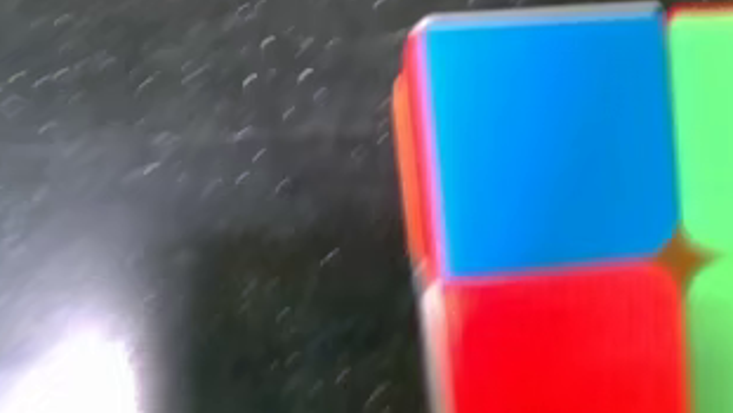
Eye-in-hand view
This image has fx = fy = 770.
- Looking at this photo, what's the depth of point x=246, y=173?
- around 12.6 cm
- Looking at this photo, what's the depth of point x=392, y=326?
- around 12.5 cm
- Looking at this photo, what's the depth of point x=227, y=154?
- around 12.6 cm
